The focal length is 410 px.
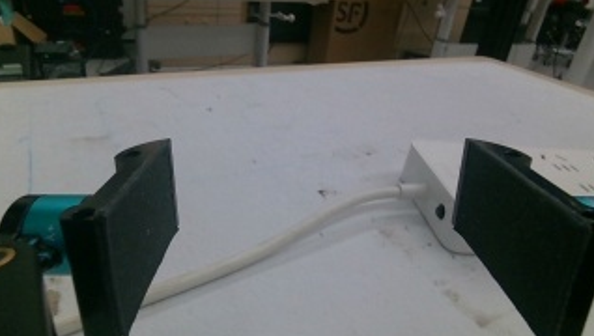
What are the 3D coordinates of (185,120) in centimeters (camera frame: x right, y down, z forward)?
(-9.7, -4.1, 34.7)

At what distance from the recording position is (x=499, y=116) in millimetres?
448

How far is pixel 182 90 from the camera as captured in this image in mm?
407

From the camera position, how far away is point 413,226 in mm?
253

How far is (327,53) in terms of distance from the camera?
2700mm

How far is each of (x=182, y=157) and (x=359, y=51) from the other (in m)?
2.682

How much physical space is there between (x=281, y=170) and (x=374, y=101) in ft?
0.629

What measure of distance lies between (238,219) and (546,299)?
0.181m

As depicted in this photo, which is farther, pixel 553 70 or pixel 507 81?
pixel 553 70

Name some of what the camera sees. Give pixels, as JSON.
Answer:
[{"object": "cord", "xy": [275, 239]}]

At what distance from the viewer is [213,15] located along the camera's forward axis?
2.288 m

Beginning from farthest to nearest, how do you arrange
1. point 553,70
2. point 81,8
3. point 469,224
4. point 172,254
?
point 553,70 → point 81,8 → point 172,254 → point 469,224

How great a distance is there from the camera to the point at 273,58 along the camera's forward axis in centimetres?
280.9

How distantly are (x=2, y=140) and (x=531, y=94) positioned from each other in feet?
1.919

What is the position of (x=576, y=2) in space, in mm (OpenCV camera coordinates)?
(1309, -777, 1930)

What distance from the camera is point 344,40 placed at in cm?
270.4

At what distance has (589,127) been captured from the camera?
0.450 m

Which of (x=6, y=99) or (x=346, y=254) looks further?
(x=6, y=99)
